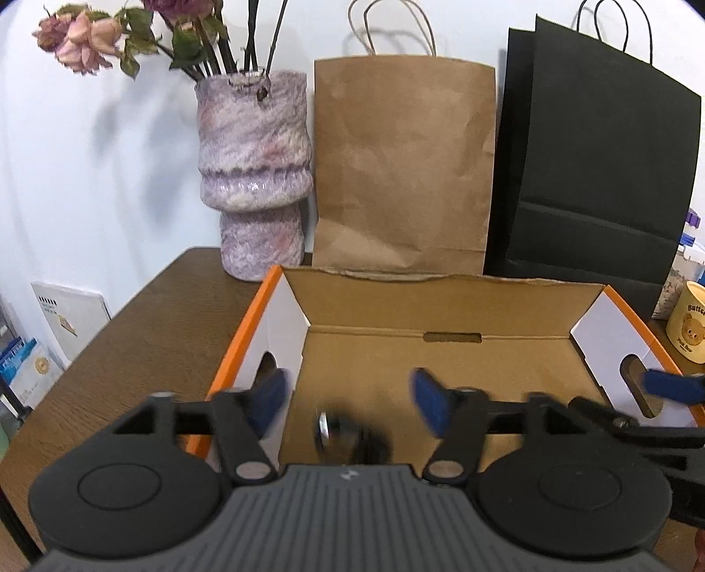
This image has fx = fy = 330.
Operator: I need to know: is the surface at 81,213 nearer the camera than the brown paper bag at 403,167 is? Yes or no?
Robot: No
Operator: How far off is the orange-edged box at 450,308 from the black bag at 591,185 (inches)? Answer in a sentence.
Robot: Measured in 3D, the distance from the black bag at 591,185 to the orange-edged box at 450,308 is 7.8 inches.
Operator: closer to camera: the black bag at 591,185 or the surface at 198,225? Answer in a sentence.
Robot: Of the black bag at 591,185 and the surface at 198,225, the one in front from the camera's view is the black bag at 591,185.
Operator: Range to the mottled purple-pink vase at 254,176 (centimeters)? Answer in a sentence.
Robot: The mottled purple-pink vase at 254,176 appears at a camera distance of 30.0 centimeters.
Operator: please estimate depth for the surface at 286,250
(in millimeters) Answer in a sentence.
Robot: Seen from the camera, the surface at 286,250 lies at a depth of 373 millimeters.
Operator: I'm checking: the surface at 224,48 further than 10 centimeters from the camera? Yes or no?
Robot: Yes
